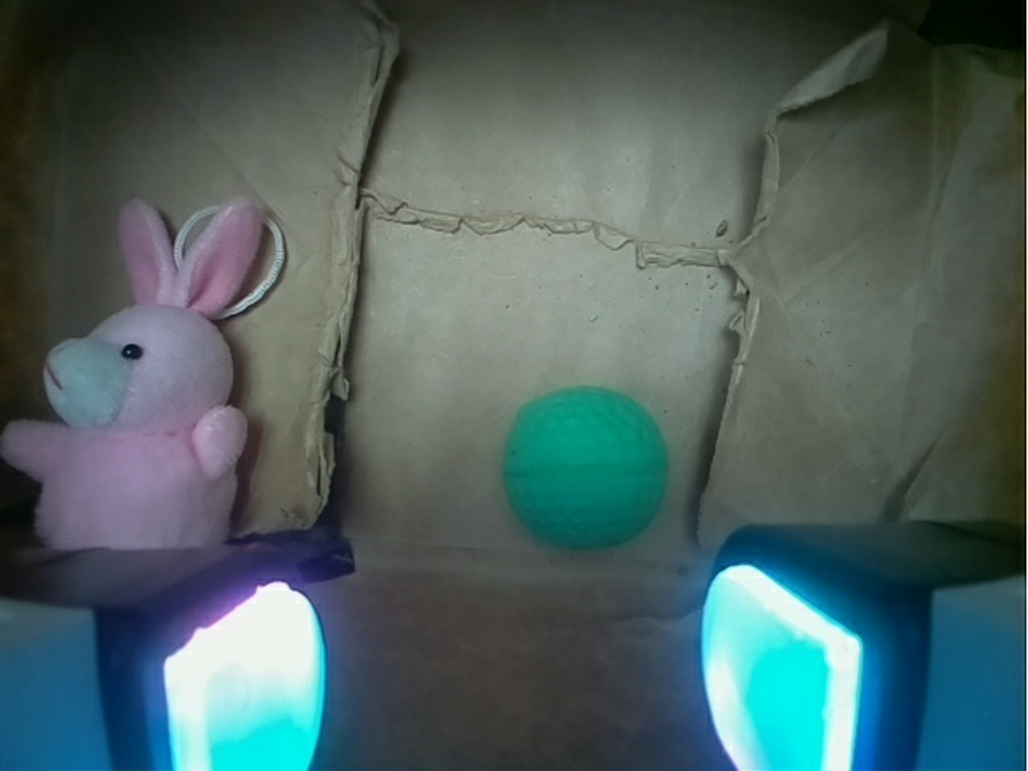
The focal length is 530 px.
How much jaw opening does the green ball require, in centimetres?
3.6 cm.
